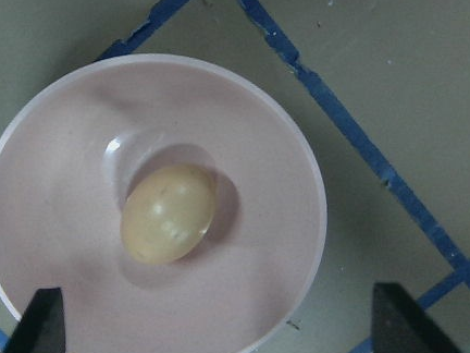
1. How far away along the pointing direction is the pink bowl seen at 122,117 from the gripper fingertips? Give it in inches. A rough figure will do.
4 inches
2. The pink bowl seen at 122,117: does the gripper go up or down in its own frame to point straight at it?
up
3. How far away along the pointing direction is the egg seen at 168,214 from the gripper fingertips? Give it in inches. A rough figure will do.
3 inches
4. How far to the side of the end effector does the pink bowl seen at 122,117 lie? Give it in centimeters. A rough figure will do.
4 centimeters to the left
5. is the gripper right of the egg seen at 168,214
yes
